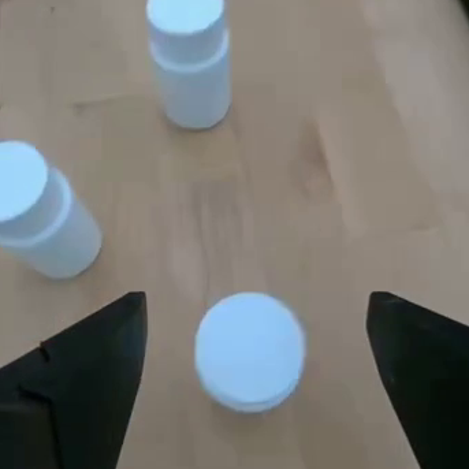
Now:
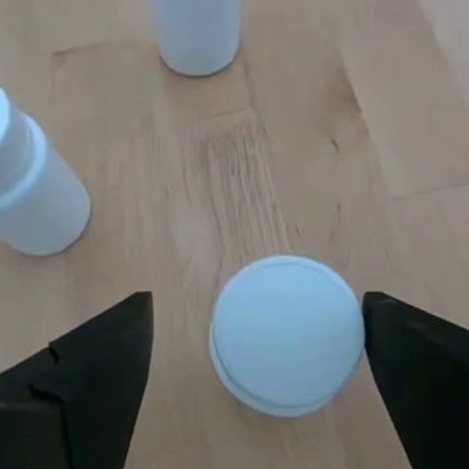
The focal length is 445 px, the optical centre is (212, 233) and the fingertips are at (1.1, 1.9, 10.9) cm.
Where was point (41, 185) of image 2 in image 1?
[66, 226]
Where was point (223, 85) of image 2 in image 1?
[215, 139]
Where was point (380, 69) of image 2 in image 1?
[348, 130]
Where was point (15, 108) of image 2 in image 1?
[51, 171]
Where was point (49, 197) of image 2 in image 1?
[71, 234]
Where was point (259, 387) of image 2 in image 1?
[225, 391]
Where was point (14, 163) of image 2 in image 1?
[48, 211]
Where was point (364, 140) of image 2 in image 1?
[330, 189]
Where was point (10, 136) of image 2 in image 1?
[47, 192]
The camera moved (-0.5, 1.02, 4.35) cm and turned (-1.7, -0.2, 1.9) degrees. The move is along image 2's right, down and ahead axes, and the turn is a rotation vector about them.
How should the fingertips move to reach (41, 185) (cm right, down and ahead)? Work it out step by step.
Same point in image 1: (66, 226)
Lens distortion: small
Without the rotation = (66, 226) rotated by (1.7, 0.2, -1.9) degrees = (67, 218)
Parallax in y = 218 - 185 = 33 px
Pixels from centre = 218 - 233 = -15 px
Depth = (focal length · move down - pixels from centre · move ahead) / parallax = (445 · 1.02 - (-15) · 4.35) / 33 = (453.9 - (-65.25)) / 33 = 519.15 / 33 = 15.7 cm
Right of the camera = (x - centre x) · depth / focal length = (41 - 212) · 15.7 / 445 = -6.0 cm
Down from the camera = (y - centre y) · depth / focal length = (185 - 233) · 15.7 / 445 = -1.7 cm
Offset = (right, down, depth) - fingertips = (-6.0, -1.7, 15.7) - (1.1, 1.9, 10.9) = (-7.1, -3.6, 4.8) cm
Would closing now pinch that exact spot? no
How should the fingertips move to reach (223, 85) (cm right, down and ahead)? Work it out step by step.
Same point in image 1: (215, 139)
Lens distortion: small
Without the rotation = (215, 139) rotated by (1.7, 0.2, -1.9) degrees = (213, 125)
Parallax in y = 125 - 85 = 40 px
Pixels from centre = 125 - 233 = -108 px
Depth = (focal length · move down - pixels from centre · move ahead) / parallax = (445 · 1.02 - (-108) · 4.35) / 40 = (453.9 - (-469.8)) / 40 = 923.7 / 40 = 23.1 cm
Right of the camera = (x - centre x) · depth / focal length = (223 - 212) · 23.1 / 445 = 0.6 cm
Down from the camera = (y - centre y) · depth / focal length = (85 - 233) · 23.1 / 445 = -7.7 cm
Offset = (right, down, depth) - fingertips = (0.6, -7.7, 23.1) - (1.1, 1.9, 10.9) = (-0.5, -9.6, 12.2) cm
Would closing now pinch that exact spot? no
